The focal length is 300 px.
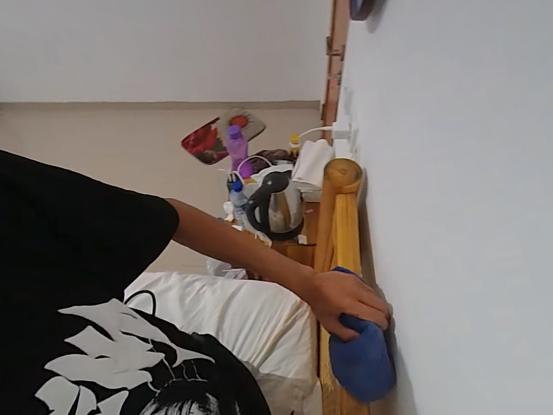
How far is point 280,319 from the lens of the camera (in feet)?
3.05

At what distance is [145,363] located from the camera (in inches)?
12.03

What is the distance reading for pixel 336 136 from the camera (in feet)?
2.44

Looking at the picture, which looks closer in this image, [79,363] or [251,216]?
[79,363]

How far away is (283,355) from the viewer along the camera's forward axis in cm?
89.4

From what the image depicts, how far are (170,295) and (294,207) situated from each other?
1.692 ft

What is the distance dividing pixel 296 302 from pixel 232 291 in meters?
0.21

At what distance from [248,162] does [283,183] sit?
0.38 meters

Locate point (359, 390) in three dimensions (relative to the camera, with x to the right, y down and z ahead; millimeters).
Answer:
(106, 234, 387)

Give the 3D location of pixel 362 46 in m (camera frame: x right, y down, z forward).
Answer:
(0.185, -0.345, 0.647)

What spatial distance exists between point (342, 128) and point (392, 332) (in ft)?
1.59

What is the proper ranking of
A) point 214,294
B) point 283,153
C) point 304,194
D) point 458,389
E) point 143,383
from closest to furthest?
point 143,383, point 458,389, point 214,294, point 304,194, point 283,153

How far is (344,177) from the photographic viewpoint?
0.59 metres

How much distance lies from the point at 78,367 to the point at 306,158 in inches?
39.56

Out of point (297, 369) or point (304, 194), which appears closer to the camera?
point (297, 369)

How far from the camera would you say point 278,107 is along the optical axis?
243.7 centimetres

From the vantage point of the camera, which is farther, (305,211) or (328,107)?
(328,107)

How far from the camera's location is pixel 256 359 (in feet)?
2.94

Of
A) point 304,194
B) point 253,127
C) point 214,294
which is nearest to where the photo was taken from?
point 214,294

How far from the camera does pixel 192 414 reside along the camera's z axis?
352mm

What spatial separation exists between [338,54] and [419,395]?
1004 millimetres

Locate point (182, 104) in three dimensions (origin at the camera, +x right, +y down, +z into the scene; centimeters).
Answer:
(-79.8, -88.1, 257.5)

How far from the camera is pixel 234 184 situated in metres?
1.02
